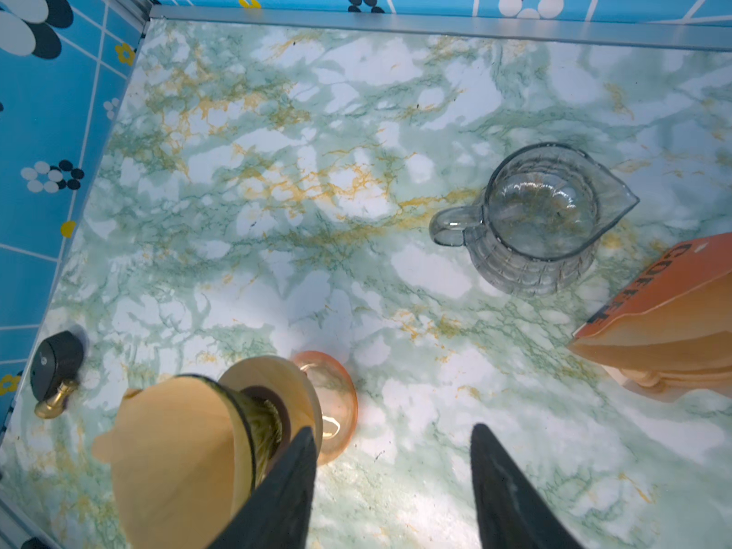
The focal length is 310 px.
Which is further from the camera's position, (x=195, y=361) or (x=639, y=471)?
(x=195, y=361)

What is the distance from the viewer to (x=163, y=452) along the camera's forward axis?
21.2 centimetres

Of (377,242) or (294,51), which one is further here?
(294,51)

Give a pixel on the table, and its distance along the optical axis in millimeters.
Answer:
(357, 189), 350 millimeters

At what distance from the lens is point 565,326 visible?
0.258 metres

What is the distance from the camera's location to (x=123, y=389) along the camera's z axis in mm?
441

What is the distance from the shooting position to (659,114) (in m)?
0.247

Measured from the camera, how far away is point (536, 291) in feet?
0.834

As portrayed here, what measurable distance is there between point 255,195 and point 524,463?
15.73 inches

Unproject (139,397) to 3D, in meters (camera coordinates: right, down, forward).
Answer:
(-0.134, 0.069, 0.198)

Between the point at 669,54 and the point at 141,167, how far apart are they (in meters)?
0.653

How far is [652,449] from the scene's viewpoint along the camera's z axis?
0.227 metres

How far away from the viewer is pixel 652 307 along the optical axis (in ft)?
0.587

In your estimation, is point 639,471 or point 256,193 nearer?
point 639,471

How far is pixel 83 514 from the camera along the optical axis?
1.440 feet

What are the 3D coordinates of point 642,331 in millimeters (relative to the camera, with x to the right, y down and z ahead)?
(177, 35, 181)

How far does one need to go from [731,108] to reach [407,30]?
0.323 m

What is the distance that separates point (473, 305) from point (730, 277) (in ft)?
0.558
